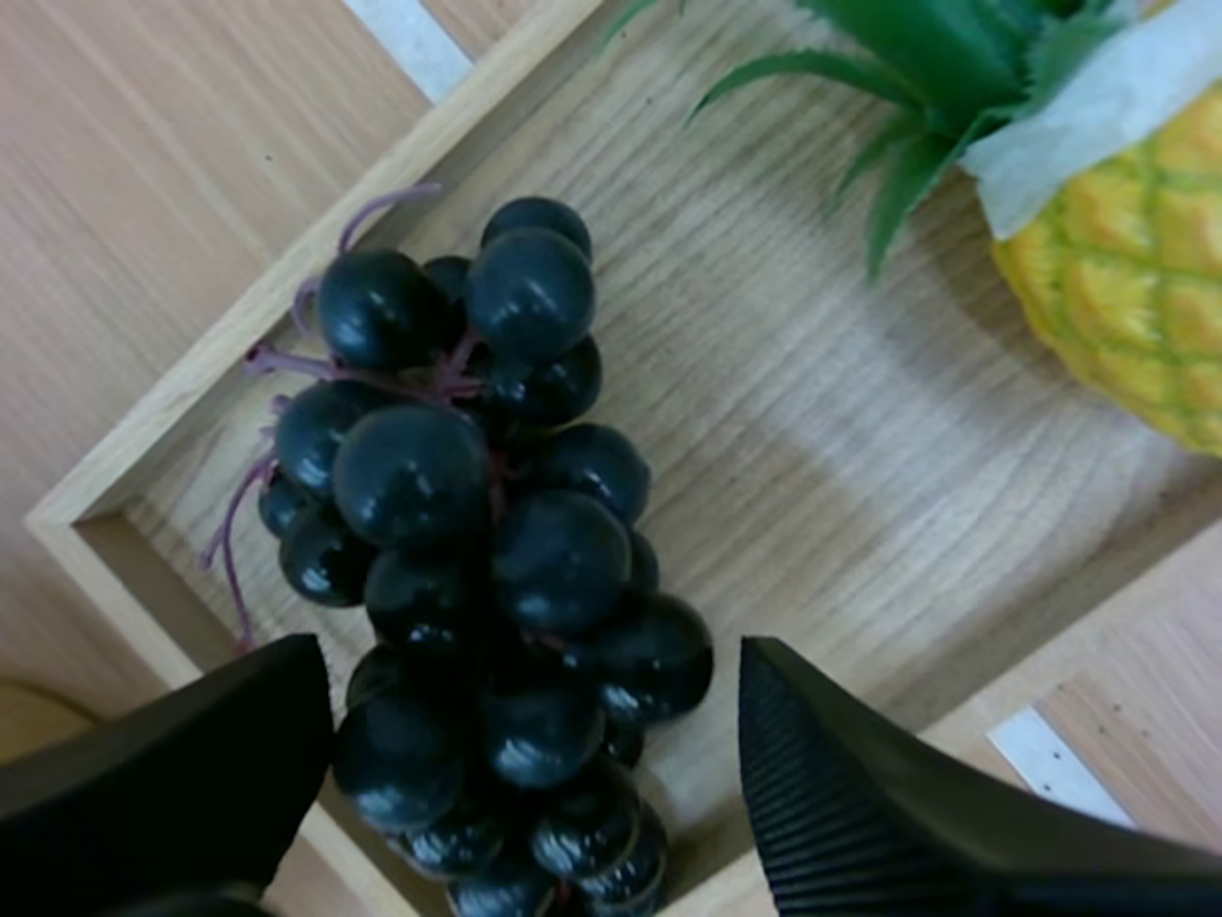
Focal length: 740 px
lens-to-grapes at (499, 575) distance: 10.4 centimetres
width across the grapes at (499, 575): 2.1 centimetres
